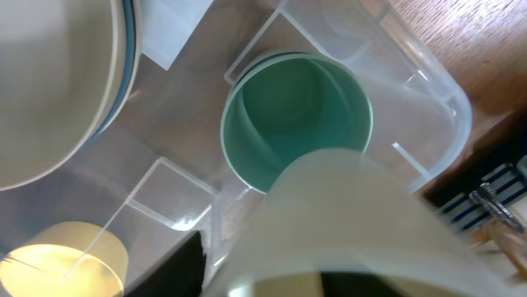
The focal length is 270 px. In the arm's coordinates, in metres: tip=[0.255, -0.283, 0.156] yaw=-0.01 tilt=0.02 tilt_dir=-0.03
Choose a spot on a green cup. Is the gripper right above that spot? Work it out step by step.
Green cup: at (297, 111)
Where the gripper would land: (259, 107)
Gap right in the image ≈ 0.034 m
Gap up in the image ≈ -0.004 m
Image right, in the arm's axes = (cos(yaw), sin(yaw)) = (cos(-0.01), sin(-0.01)) = (1.000, -0.010)
Image up, in the arm's axes = (-sin(yaw), cos(yaw)) = (0.010, 1.000)
Move = gap right × image right + gap up × image up = 0.034 × (1.000, -0.010) + (-0.004) × (0.010, 1.000) = (0.034, -0.004) m
Target = tip + move = (0.255, -0.283) + (0.034, -0.004) = (0.289, -0.287) m
Distance to move = √(0.034² + (-0.004)²) = 0.034 m
Lined up (within 0.02 m)? 0.034 ≥ 0.02, so no
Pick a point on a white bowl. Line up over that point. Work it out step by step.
White bowl: at (61, 34)
Where the gripper would land: (259, 107)
Gap right in the image ≈ -0.144 m
Gap up in the image ≈ 0.061 m
Image right, in the arm's axes = (cos(yaw), sin(yaw)) = (cos(-0.01), sin(-0.01)) = (1.000, -0.010)
Image up, in the arm's axes = (-sin(yaw), cos(yaw)) = (0.010, 1.000)
Move = gap right × image right + gap up × image up = -0.144 × (1.000, -0.010) + 0.061 × (0.010, 1.000) = (-0.143, 0.062) m
Target = tip + move = (0.255, -0.283) + (-0.143, 0.062) = (0.112, -0.221) m
Distance to move = √((-0.143)² + 0.062²) = 0.156 m
Lined up before moving (within 0.02 m)? 0.156 ≥ 0.02, so no
